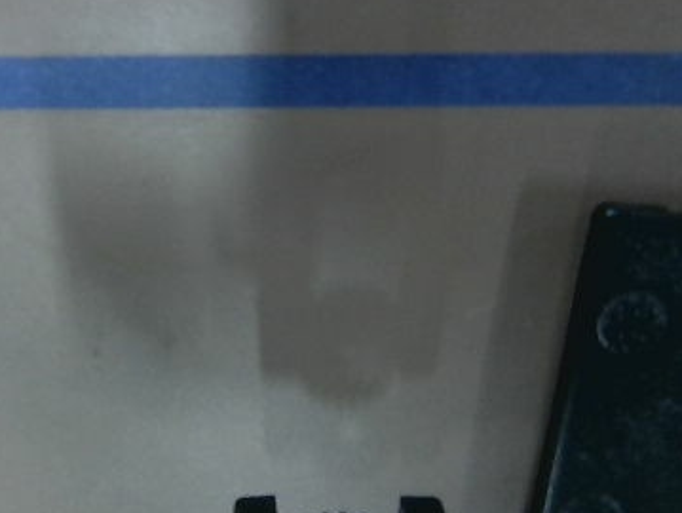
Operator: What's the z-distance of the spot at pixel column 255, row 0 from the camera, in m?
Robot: 0.158
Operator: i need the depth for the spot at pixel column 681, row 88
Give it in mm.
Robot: 169
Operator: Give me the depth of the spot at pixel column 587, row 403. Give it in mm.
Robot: 180
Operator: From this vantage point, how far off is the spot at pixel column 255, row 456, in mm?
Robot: 191
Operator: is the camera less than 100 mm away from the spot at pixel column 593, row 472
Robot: no
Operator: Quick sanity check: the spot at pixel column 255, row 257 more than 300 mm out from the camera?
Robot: no
